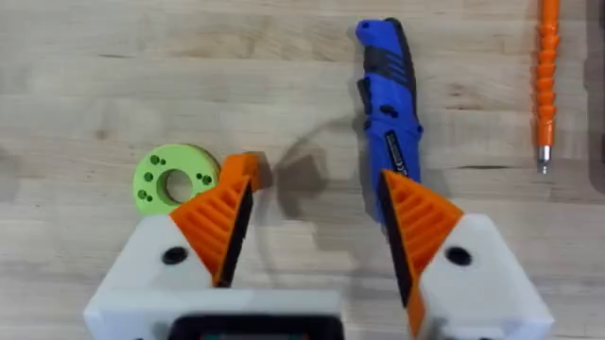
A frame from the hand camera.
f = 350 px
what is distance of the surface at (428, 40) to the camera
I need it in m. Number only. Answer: 0.353
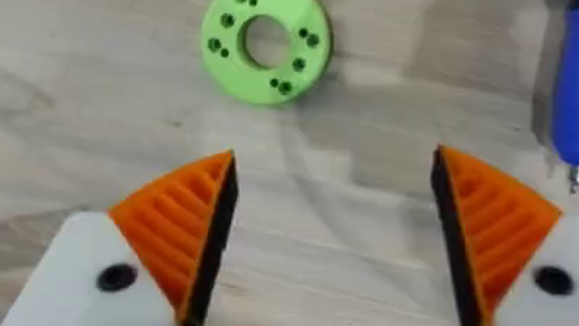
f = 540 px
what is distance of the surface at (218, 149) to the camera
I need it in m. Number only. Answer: 0.413
